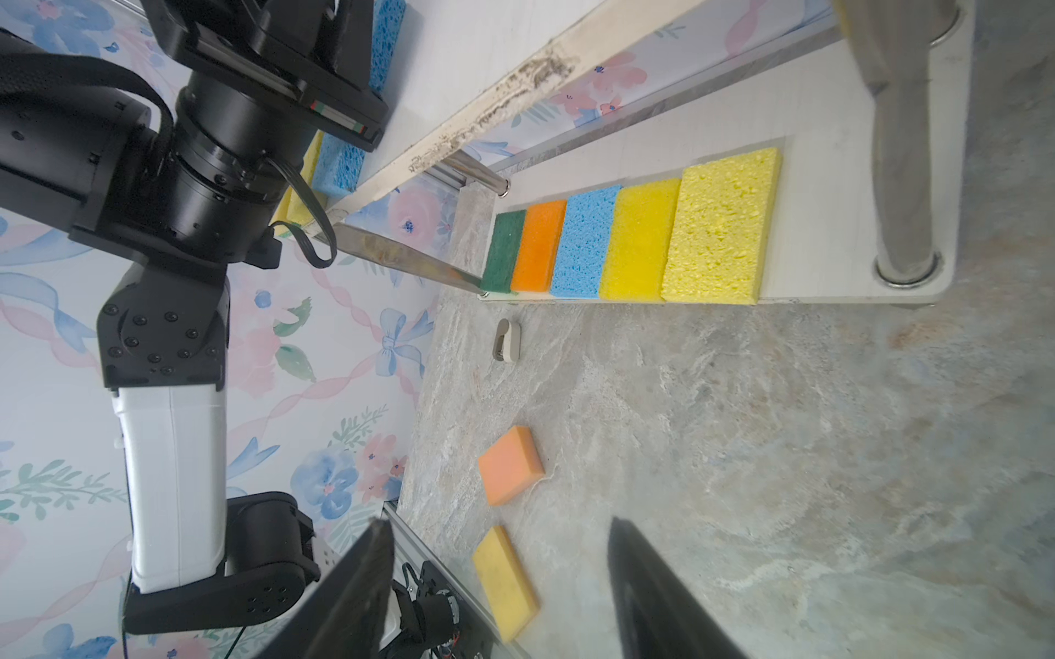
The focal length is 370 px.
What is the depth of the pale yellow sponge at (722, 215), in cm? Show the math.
Real span ≈ 12.4 cm
Endpoints: (708, 302), (732, 156)
Span in the image = √((732 − 708)² + (302 − 156)²) = 148 px
Depth = focal length × real span ÷ span in the image = 370 × 12.4 ÷ 148 = 31.0 cm
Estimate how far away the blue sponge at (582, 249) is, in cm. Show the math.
Real span ≈ 12.4 cm
Endpoints: (572, 298), (595, 190)
Span in the image = √((595 − 572)² + (298 − 190)²) = 110 px
Depth = focal length × real span ÷ span in the image = 370 × 12.4 ÷ 110 = 41.7 cm
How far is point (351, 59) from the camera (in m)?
0.182
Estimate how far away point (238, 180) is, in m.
0.199
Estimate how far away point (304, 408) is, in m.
0.727
